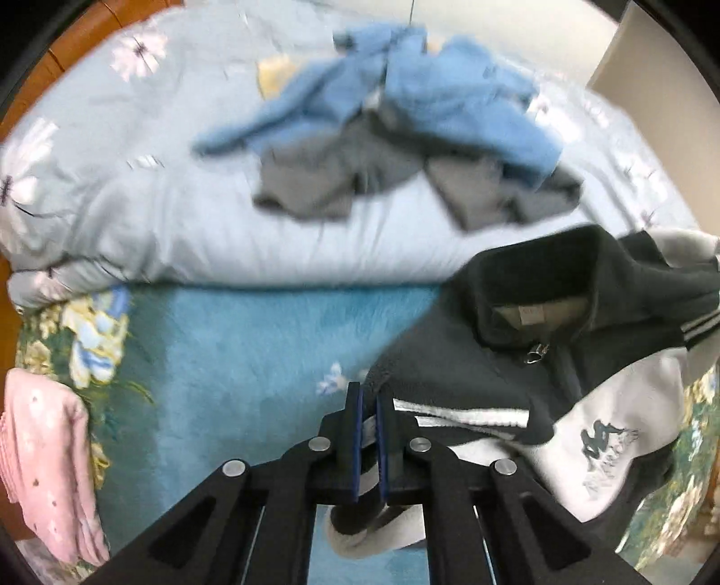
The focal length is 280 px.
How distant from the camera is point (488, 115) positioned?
9.84 inches

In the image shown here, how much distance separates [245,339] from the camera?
0.885 feet

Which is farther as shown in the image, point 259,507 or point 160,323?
point 160,323

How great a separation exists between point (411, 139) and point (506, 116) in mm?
143

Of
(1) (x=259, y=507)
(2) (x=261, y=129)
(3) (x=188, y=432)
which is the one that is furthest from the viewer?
(2) (x=261, y=129)

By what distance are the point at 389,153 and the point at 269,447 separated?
335 millimetres

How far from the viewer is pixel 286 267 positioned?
266 millimetres

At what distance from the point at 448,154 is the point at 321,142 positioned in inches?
5.83

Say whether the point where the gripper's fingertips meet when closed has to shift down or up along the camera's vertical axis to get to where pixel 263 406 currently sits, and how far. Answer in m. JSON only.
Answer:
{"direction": "down", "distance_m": 0.055}

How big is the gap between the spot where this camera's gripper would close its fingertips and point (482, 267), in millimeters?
140

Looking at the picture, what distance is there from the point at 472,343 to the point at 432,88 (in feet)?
0.937

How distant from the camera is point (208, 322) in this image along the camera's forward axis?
10.71 inches

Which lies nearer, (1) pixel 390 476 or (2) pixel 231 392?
(1) pixel 390 476

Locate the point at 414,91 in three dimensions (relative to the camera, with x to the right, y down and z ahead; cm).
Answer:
(5.7, -25.4, 23.3)

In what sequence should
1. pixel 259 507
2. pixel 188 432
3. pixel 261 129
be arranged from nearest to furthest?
pixel 259 507 → pixel 188 432 → pixel 261 129

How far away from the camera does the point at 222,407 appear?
0.812ft

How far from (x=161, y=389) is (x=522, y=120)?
56.9cm

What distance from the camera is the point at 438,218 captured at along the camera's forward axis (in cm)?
26.9

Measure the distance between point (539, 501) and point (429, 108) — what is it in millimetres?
341

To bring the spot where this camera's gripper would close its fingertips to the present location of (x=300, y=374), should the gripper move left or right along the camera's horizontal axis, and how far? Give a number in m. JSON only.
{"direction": "left", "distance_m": 0.062}

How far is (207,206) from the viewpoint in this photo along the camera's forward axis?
23.5cm

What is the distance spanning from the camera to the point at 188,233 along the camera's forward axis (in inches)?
9.13

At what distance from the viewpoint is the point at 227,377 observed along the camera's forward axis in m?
0.257

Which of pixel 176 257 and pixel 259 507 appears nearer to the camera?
pixel 259 507

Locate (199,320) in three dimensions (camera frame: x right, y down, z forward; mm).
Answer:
(-185, 5, 272)

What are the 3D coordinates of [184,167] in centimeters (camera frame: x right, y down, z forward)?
(-20.6, -17.1, 23.4)

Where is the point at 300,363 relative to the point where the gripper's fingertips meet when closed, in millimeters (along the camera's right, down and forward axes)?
(-62, 12, 136)
